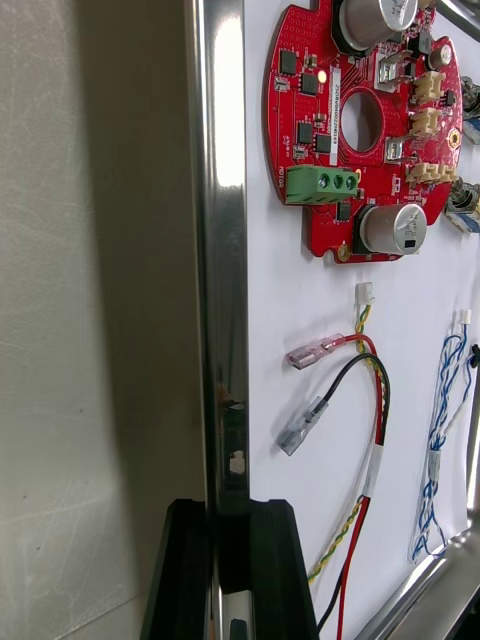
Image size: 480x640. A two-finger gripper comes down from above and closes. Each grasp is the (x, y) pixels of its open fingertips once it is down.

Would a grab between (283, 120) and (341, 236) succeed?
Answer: No

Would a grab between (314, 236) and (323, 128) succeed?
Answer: Yes

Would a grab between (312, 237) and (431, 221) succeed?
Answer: Yes

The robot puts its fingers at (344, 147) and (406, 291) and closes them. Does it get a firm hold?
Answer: No

